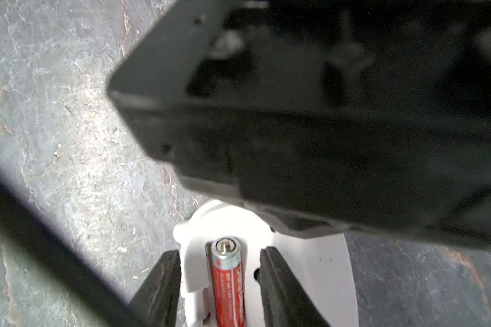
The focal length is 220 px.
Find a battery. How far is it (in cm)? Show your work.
Pixel: (226, 247)
Edge pixels: (214, 290), (243, 288)
Size in the image = √((243 - 214)² + (290 - 288)²) = 29 px
Real size ≈ 1.5 cm
Depth = focal length · real size / size in the image = 220 · 1.5 / 29 = 11.4 cm
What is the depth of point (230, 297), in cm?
11.2
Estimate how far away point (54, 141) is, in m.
0.15
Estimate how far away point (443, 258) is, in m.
0.16
